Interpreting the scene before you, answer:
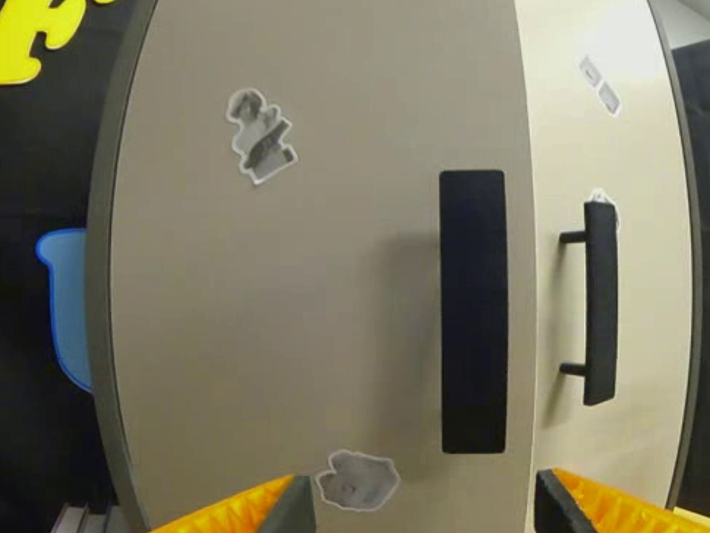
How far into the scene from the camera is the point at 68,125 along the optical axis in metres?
0.645

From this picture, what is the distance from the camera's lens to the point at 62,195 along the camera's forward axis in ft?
2.113

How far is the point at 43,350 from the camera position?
0.629 m

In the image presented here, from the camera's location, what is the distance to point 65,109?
0.640m

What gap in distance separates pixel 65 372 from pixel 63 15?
2.334 ft

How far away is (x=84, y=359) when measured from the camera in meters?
0.663

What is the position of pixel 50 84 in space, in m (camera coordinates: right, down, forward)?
(-0.535, -0.343, 0.622)

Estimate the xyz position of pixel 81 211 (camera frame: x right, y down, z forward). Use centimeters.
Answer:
(-44.6, -9.6, 66.1)

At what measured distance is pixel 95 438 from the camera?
2.164ft

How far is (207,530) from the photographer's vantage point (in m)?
0.106

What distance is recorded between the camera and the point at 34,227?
2.045 feet

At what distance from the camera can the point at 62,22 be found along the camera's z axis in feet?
2.044

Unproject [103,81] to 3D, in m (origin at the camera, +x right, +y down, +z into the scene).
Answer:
(-0.450, -0.356, 0.672)
